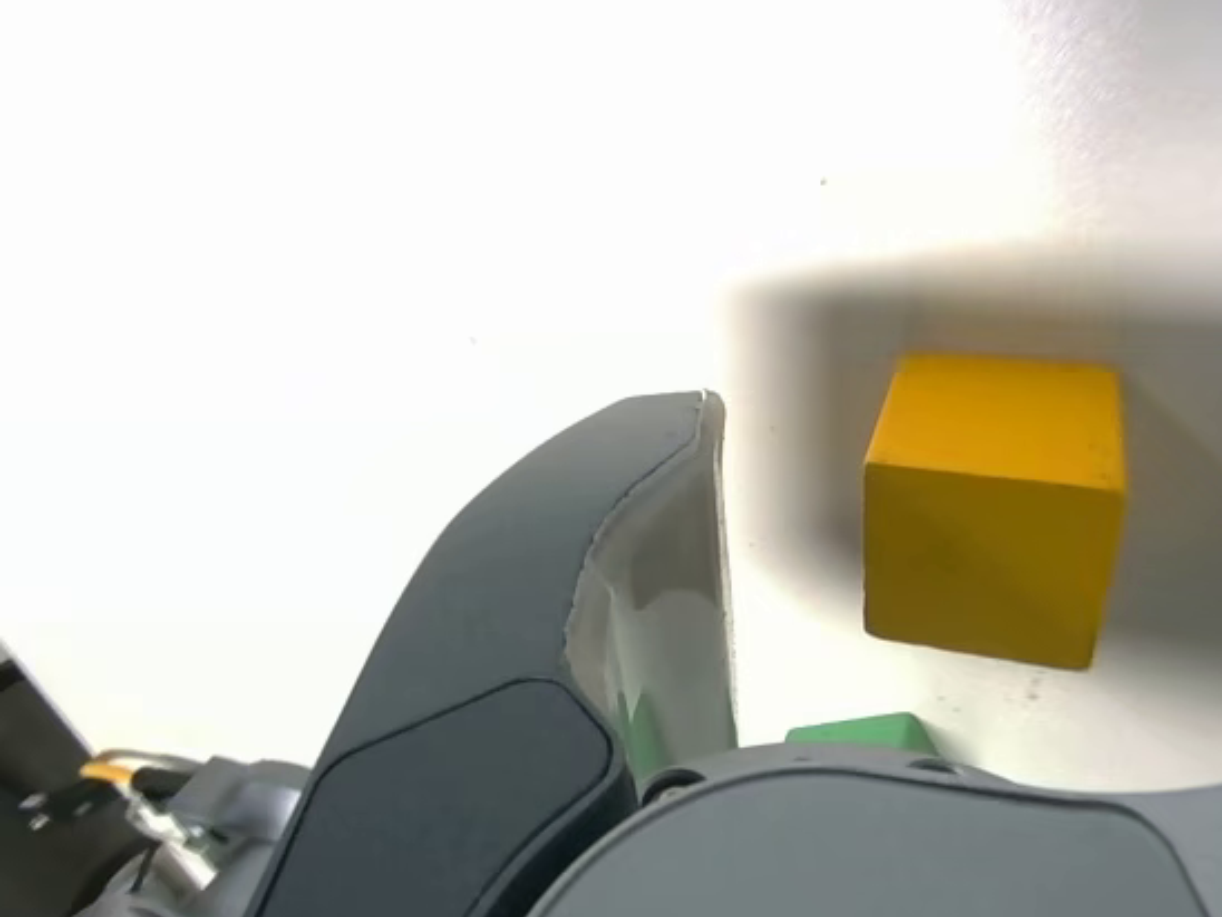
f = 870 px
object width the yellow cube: 4.0 centimetres.
